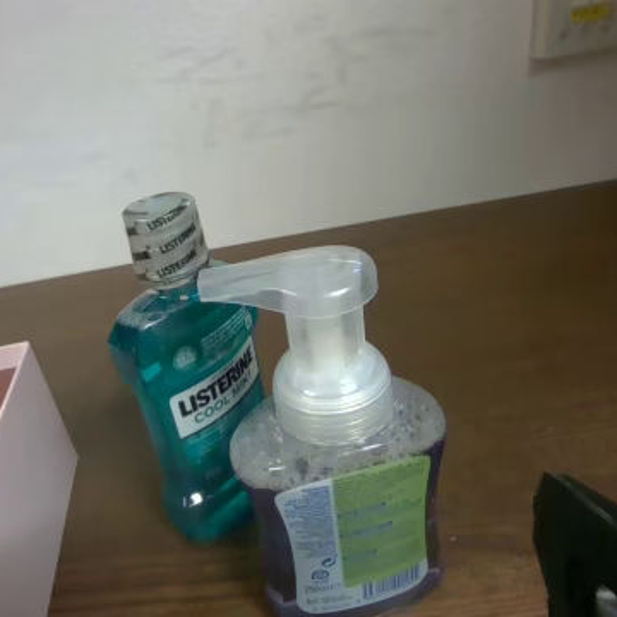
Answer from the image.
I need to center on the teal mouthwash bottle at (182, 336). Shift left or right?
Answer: left
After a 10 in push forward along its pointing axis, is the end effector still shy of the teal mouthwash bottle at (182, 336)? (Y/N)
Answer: N
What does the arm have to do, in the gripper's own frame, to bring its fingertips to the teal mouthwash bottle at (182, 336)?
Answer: left by 0.9 in, down by 1.5 in and forward by 5.4 in
